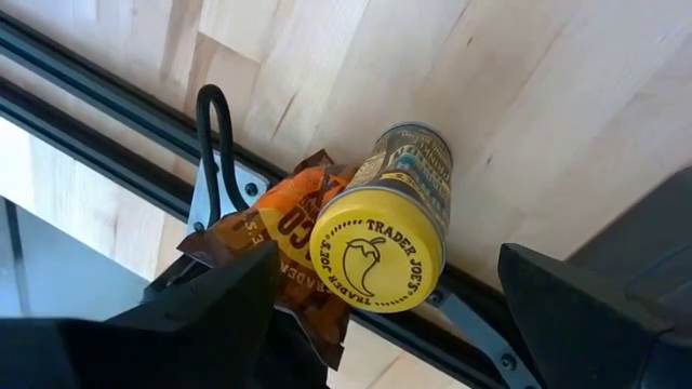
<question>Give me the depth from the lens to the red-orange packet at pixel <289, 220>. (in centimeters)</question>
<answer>approx. 16.4 centimetres</answer>
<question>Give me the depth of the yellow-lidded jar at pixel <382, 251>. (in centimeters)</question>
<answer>approx. 12.4 centimetres</answer>
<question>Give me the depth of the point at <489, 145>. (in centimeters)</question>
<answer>approx. 20.4 centimetres</answer>
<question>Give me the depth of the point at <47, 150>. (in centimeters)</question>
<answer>approx. 29.7 centimetres</answer>
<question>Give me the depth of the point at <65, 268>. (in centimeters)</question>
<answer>approx. 185.6 centimetres</answer>
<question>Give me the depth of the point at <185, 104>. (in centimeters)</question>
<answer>approx. 24.9 centimetres</answer>
